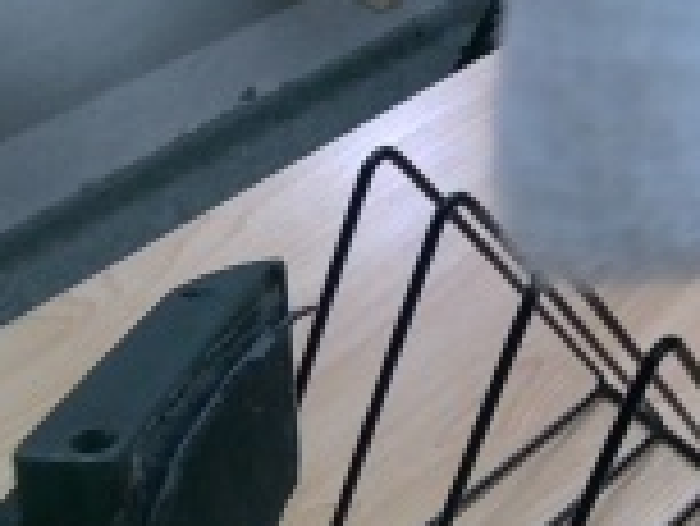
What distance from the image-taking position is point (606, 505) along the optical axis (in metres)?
0.36

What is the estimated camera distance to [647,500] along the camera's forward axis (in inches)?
14.04

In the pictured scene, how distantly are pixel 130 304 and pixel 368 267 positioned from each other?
10.8 centimetres

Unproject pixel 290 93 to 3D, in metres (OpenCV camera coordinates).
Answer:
(-0.088, -0.276, 1.654)

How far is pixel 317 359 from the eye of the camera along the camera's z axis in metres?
0.43

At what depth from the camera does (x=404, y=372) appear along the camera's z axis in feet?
1.38

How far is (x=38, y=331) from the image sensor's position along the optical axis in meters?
0.47

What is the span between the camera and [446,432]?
39.4 centimetres

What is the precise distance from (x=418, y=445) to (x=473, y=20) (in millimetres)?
1497

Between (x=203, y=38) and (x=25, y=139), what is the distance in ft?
1.16

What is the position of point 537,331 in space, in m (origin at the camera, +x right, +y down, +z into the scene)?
(0.083, 0.030, 0.425)

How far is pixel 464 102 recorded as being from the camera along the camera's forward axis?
0.55 meters

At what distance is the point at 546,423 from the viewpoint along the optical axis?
0.39 metres

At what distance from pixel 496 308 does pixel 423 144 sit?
12.9cm

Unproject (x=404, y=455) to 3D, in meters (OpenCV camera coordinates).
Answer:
(0.023, 0.075, 0.390)

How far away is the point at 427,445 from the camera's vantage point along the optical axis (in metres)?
0.39

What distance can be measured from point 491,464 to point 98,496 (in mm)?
326
